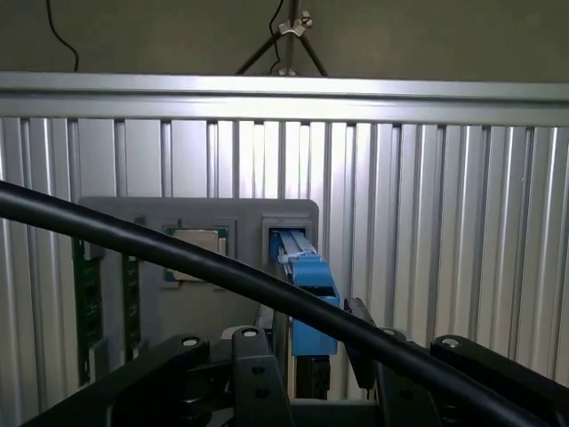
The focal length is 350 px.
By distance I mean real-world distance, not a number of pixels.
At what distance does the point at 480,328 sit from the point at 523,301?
0.048m

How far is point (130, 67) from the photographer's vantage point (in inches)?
42.74

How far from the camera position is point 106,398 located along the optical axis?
0.245 ft

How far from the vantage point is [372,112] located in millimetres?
305

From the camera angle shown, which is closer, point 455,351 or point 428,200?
point 455,351

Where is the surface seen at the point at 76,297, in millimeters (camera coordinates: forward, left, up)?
(276, 166, -64)

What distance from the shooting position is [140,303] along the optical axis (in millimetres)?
303

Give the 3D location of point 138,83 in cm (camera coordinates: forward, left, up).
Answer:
(29.3, 12.3, 11.3)

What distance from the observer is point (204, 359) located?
101 millimetres

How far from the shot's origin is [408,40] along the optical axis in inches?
44.56

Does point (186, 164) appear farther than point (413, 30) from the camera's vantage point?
No

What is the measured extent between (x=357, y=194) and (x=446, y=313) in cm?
13.9

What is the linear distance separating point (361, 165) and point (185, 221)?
160 mm

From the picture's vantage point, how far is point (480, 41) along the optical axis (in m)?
1.145

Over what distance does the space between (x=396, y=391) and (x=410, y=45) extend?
1.273m

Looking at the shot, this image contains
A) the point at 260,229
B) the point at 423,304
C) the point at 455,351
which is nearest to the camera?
the point at 455,351

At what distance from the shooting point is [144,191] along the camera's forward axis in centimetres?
30.1

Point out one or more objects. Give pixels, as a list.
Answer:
- black cable (179,260)
